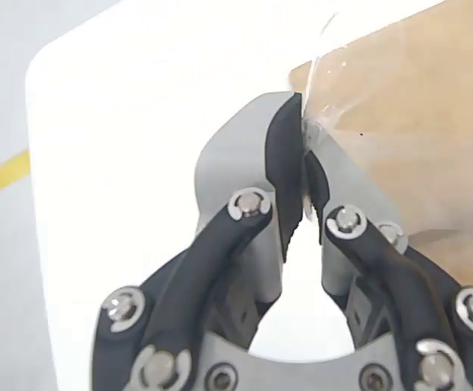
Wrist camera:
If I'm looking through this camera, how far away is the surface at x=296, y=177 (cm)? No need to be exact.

About 12cm.

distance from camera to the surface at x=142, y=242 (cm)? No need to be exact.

About 45cm.

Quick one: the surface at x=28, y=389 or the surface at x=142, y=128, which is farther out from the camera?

The surface at x=28, y=389.

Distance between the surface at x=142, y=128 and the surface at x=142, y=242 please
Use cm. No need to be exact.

About 14cm.

